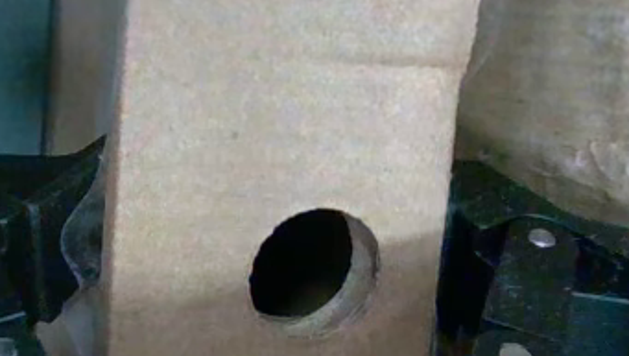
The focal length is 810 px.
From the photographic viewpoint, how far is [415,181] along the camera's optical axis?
0.401 ft

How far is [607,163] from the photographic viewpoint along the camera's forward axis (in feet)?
0.473

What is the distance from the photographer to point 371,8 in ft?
0.371

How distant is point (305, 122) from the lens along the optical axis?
0.373 ft

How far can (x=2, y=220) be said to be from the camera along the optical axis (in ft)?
0.358

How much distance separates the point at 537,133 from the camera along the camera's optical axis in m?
0.156

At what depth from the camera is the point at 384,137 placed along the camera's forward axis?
119 millimetres

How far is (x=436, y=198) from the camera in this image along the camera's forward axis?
0.124 m

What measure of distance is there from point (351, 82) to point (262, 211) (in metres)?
0.022

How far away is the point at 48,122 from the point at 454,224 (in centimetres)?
16.0

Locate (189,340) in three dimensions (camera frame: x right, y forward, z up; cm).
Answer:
(-1.8, 11.5, -2.3)

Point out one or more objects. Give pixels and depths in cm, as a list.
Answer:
- cardboard box (296, 72): 11.1 cm

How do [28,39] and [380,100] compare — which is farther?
[28,39]

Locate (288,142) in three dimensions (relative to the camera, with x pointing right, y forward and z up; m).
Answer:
(-0.004, 0.113, 0.005)

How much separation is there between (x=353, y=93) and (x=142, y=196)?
0.108 feet
